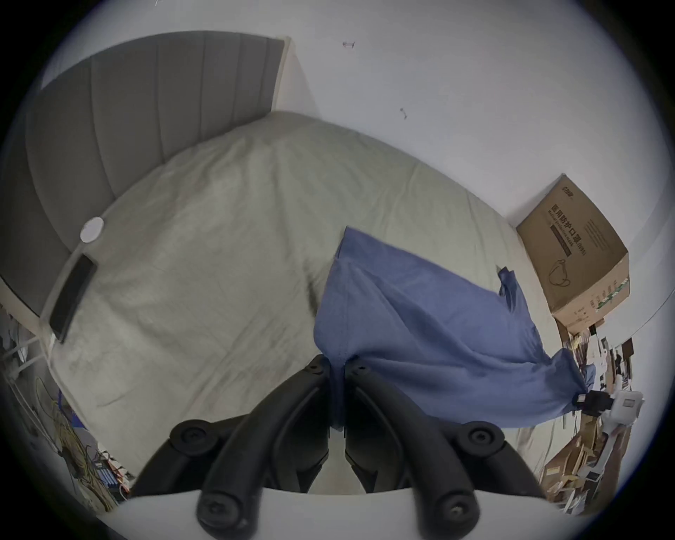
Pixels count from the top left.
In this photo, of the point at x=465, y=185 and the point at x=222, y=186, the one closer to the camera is the point at x=222, y=186.
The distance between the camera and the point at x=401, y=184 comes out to 55 centimeters.
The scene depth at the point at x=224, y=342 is 20 centimeters.
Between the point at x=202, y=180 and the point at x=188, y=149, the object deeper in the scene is the point at x=188, y=149.
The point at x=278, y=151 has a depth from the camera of 46 centimeters.
